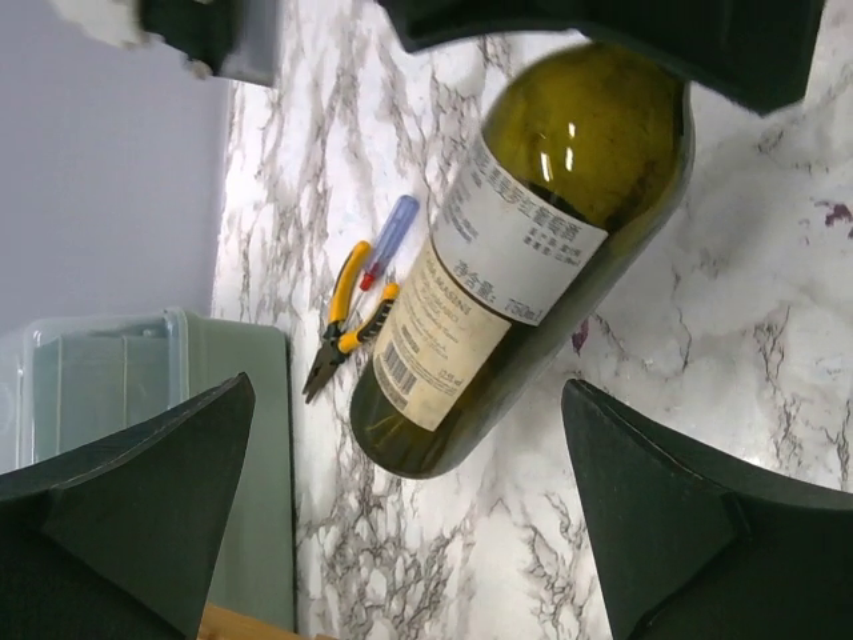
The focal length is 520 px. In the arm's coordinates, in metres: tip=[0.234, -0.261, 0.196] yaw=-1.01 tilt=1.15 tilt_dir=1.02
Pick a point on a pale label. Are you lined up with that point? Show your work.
Pale label: at (500, 274)
Where the gripper would land, going straight down: (654, 382)
Gap right in the picture ≈ -0.001 m
Gap up in the picture ≈ 0.040 m
Picture right, in the arm's axes = (cos(yaw), sin(yaw)) = (cos(-1.01), sin(-1.01)) = (0.532, -0.847)
Picture up, in the arm's axes = (-sin(yaw), cos(yaw)) = (0.847, 0.532)
Move = gap right × picture right + gap up × picture up = -0.001 × (0.532, -0.847) + 0.040 × (0.847, 0.532) = (0.033, 0.022) m
Goal = tip + move = (0.234, -0.261) + (0.033, 0.022) = (0.267, -0.239) m
Distance to move = √(0.033² + 0.022²) = 0.040 m
Lined up (within 0.02 m)? 0.040 ≥ 0.02, so no
